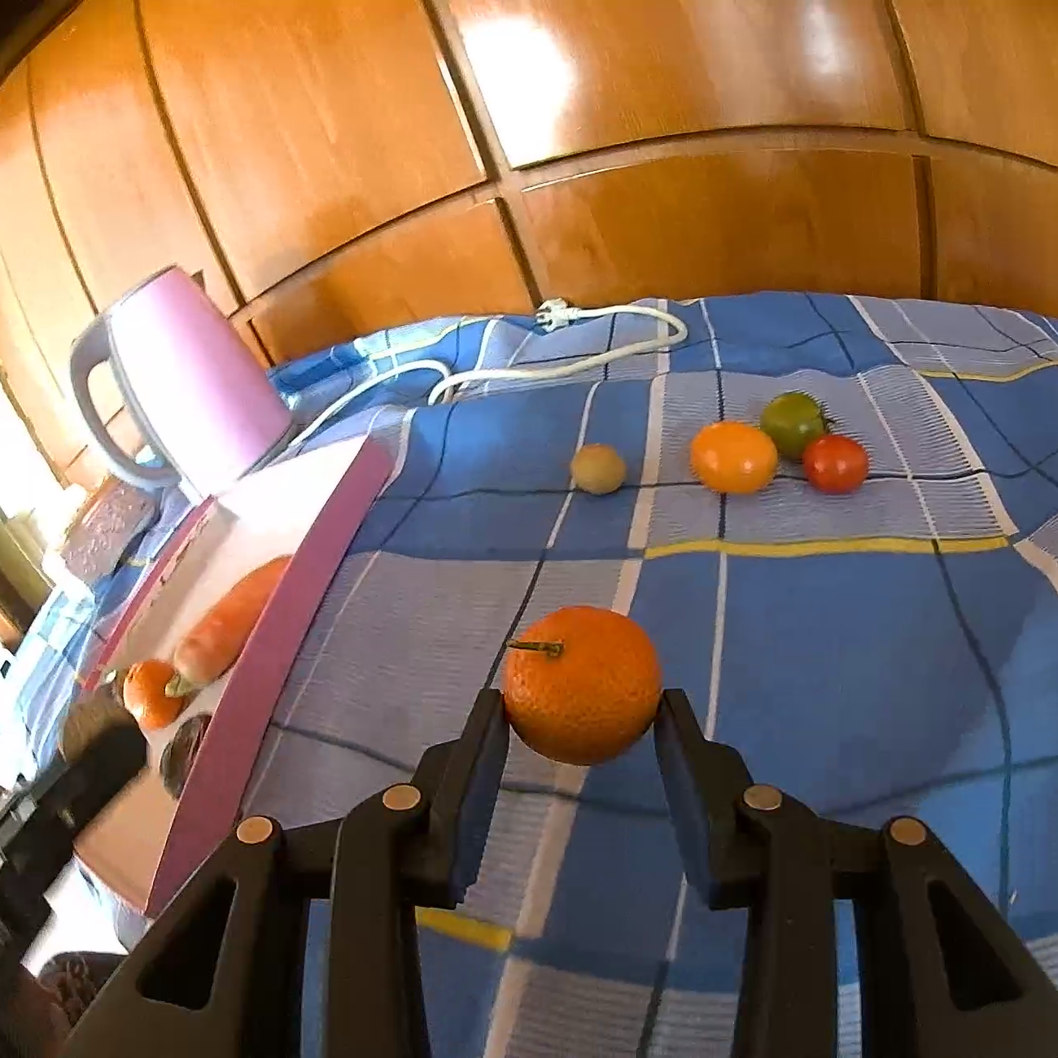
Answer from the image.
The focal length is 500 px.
### If this photo were mirrored left-to-right, would the large orange at pixel (579, 696) then appear to the left of the green tomato at pixel (792, 420)?
no

### If a pointer moved straight across the picture from right to left, would it pass the red tomato at pixel (837, 465) before the small tan fruit at pixel (597, 468)?
yes

### If a tool sweeps the large orange at pixel (579, 696) leftward in the camera image, does the large orange at pixel (579, 696) get closer to the red tomato at pixel (837, 465)?
no

### Which has fewer pixel columns between it and the image's right edge: the small tan fruit at pixel (597, 468) or the green tomato at pixel (792, 420)?
the green tomato

